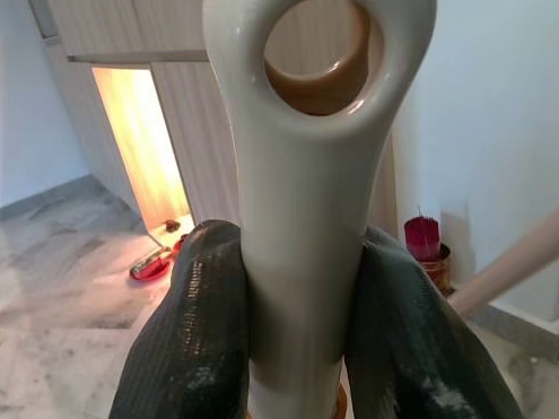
In this image, the depth of the spot at (555, 75) is roughly 31.8 inches.
Measured from the camera, the spot at (521, 58) sits behind the spot at (246, 153) by 30.3 inches.
The distance from the camera to the spot at (511, 36) is 32.8 inches.
The camera's distance to the spot at (500, 86) comes out to 34.5 inches.
